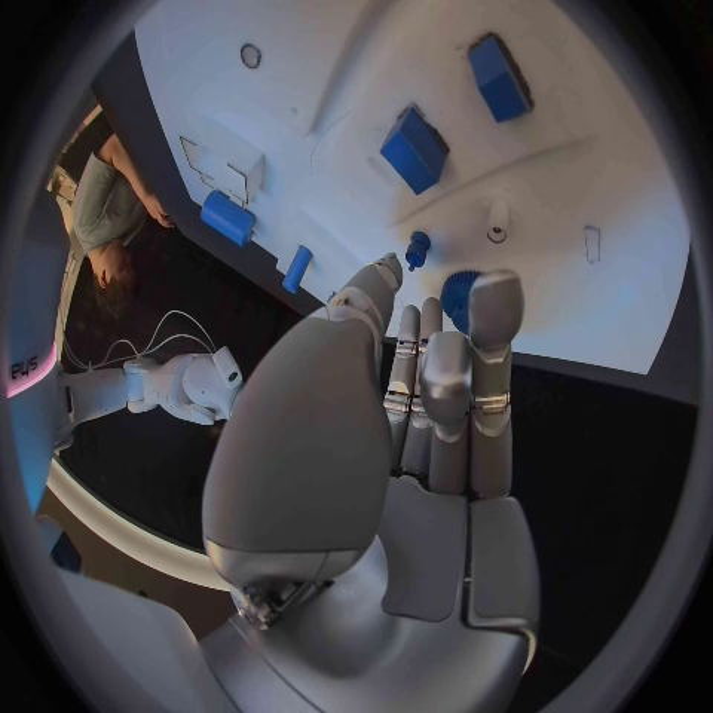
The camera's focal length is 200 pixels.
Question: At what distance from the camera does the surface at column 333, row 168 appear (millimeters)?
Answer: 99 millimeters.

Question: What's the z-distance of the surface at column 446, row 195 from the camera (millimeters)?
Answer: 83 millimeters.

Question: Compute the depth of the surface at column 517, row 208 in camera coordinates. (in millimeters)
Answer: 66 millimeters.

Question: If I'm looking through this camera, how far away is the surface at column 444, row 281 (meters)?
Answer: 0.15 meters.

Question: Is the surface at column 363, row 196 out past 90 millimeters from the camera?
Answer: Yep.

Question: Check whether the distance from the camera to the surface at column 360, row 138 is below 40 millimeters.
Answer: Nope.

